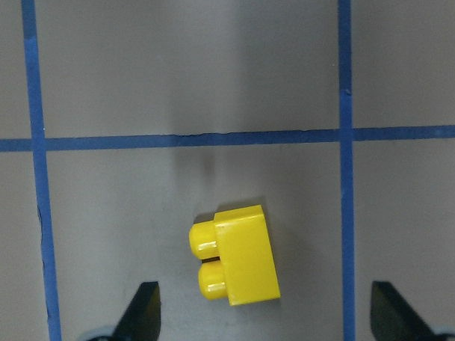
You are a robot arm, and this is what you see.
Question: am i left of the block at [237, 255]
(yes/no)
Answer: No

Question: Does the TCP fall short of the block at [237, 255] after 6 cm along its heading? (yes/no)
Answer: Yes

